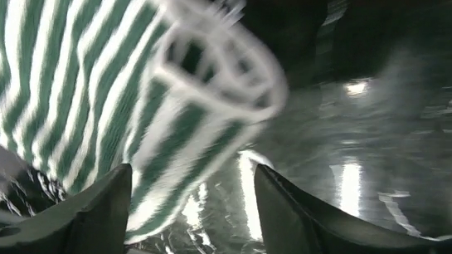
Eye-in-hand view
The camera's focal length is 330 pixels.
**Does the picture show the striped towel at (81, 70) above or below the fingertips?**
above

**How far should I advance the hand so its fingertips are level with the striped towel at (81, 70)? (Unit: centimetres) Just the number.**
7.2

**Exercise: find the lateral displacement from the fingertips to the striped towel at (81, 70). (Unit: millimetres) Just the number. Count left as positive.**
+67

